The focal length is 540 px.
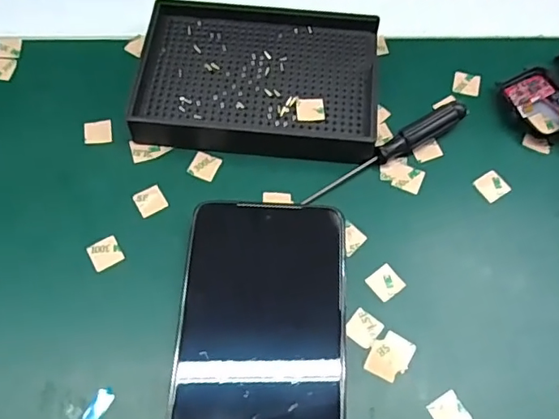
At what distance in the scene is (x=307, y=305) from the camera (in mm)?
259

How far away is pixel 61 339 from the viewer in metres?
0.26

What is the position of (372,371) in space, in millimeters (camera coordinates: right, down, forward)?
(44, 77, 254)

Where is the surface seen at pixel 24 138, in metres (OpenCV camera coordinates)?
(-0.150, -0.041, 0.314)

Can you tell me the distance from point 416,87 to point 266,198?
11.9cm

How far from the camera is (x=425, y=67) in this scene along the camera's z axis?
33.4 cm

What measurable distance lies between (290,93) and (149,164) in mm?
90

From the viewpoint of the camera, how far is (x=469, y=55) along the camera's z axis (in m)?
0.34

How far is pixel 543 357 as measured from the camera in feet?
0.85

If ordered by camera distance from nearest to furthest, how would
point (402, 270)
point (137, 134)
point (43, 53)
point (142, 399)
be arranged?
point (142, 399), point (402, 270), point (137, 134), point (43, 53)

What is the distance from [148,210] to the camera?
29.1cm

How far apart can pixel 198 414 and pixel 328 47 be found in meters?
0.22

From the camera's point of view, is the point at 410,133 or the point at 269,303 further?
the point at 410,133

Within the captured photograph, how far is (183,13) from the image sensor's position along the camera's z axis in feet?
1.09

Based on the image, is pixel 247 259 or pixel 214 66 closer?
pixel 247 259

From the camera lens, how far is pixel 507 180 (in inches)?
11.85

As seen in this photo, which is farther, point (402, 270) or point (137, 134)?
point (137, 134)

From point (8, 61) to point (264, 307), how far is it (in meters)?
0.23

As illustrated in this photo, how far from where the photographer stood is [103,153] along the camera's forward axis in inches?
12.11

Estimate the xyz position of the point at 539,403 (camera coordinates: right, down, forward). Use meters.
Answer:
(0.121, 0.090, 0.250)

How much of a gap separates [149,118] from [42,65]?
0.309 feet

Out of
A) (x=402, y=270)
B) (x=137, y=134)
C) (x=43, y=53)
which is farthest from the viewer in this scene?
(x=43, y=53)

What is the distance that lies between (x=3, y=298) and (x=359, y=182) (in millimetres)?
195
